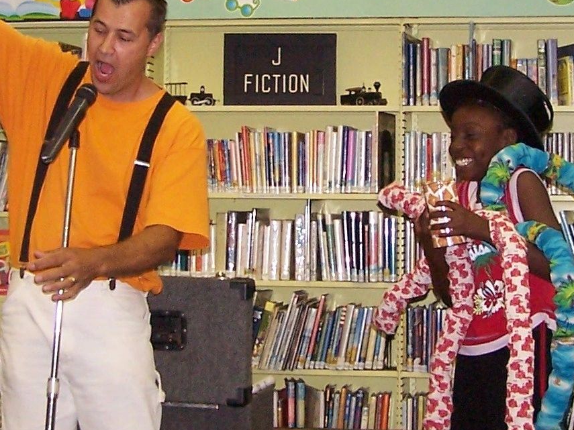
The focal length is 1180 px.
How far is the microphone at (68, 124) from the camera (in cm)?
242.0
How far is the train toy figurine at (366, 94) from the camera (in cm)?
468.8
